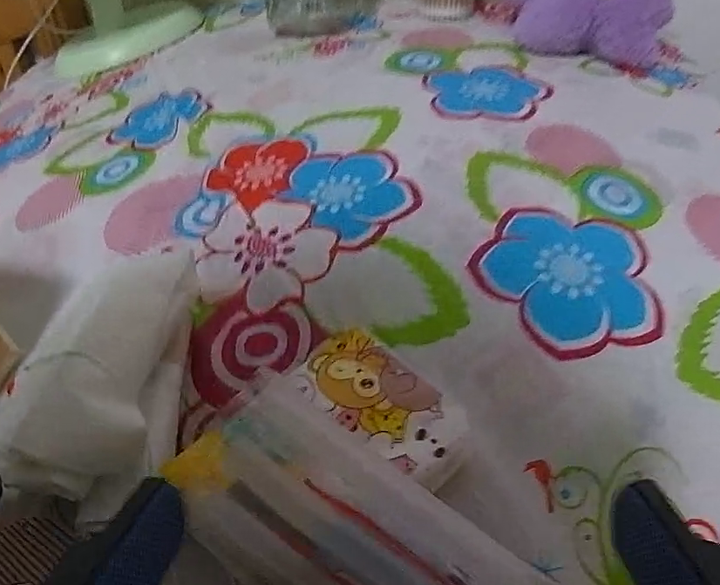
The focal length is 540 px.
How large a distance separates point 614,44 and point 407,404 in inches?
13.87

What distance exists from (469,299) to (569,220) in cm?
7.1

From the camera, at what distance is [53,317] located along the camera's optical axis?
0.216 meters

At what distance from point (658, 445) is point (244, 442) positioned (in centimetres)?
12.7

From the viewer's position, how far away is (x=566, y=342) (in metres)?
0.181

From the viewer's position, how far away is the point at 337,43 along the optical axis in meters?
0.412

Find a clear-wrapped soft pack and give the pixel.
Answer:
(403, 565)

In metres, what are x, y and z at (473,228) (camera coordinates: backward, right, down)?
(-0.228, 0.049, -0.028)

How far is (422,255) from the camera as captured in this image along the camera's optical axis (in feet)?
0.718

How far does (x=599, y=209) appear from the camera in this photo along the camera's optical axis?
9.15 inches

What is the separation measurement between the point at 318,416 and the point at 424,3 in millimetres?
439

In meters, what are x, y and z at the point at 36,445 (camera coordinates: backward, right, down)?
(-0.125, -0.091, 0.040)

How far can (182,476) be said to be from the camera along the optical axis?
12.8 centimetres

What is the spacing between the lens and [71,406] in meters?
0.132

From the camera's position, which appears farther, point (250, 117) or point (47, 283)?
point (250, 117)

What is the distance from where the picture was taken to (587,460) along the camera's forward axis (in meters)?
0.149

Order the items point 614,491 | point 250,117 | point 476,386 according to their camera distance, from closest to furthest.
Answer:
1. point 614,491
2. point 476,386
3. point 250,117

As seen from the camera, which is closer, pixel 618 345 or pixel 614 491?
pixel 614 491
